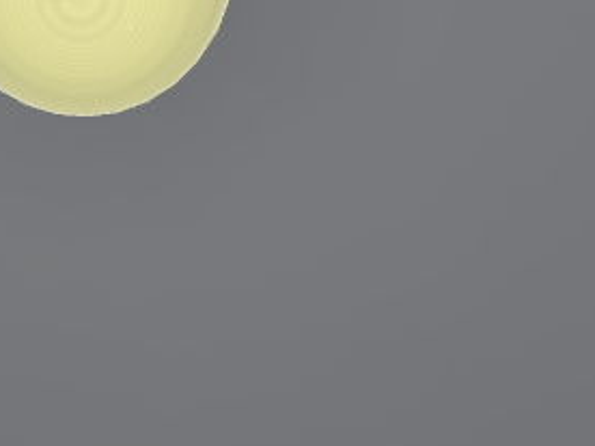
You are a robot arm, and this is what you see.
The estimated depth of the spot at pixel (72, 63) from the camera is 13 centimeters.
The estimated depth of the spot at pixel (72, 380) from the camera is 20 centimeters.
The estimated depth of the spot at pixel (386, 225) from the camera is 20 centimeters.
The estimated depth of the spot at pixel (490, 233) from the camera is 20 centimeters.
